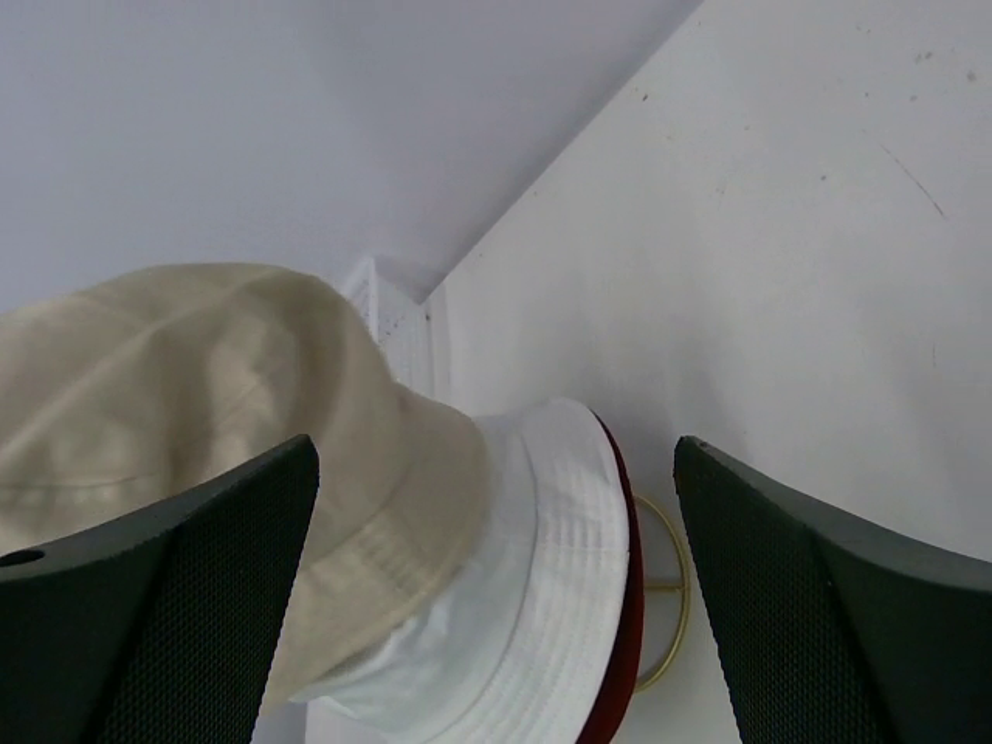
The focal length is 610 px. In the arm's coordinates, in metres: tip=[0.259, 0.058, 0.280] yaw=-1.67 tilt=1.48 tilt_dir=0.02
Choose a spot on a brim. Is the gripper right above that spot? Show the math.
Brim: pixel (543, 690)
Going straight down, the gripper lands at: (957, 575)
Offset right in the picture: about -0.148 m
Offset up in the picture: about -0.045 m
Picture right, in the arm's axes = (cos(yaw), sin(yaw)) = (cos(-1.67), sin(-1.67)) = (-0.099, -0.995)
Picture up, in the arm's axes = (-sin(yaw), cos(yaw)) = (0.995, -0.099)
Move = offset right * picture right + offset up * picture up = -0.148 * (-0.099, -0.995) + (-0.045) * (0.995, -0.099) = (-0.030, 0.152) m
Goal = tip + move = (0.259, 0.058) + (-0.030, 0.152) = (0.229, 0.210) m
Distance to move = sqrt((-0.030)^2 + 0.152^2) = 0.155 m
Lined up (within 0.02 m)? 0.155 >= 0.02, so no
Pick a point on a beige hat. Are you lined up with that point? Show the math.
Beige hat: pixel (146, 380)
Going straight down, the gripper lands at: (957, 575)
Offset right in the picture: about -0.116 m
Offset up in the picture: about 0.049 m
Picture right, in the arm's axes = (cos(yaw), sin(yaw)) = (cos(-1.67), sin(-1.67)) = (-0.099, -0.995)
Picture up, in the arm's axes = (-sin(yaw), cos(yaw)) = (0.995, -0.099)
Move = offset right * picture right + offset up * picture up = -0.116 * (-0.099, -0.995) + 0.049 * (0.995, -0.099) = (0.060, 0.111) m
Goal = tip + move = (0.259, 0.058) + (0.060, 0.111) = (0.319, 0.169) m
Distance to move = sqrt(0.060^2 + 0.111^2) = 0.126 m
Lined up (within 0.02 m)? 0.126 >= 0.02, so no
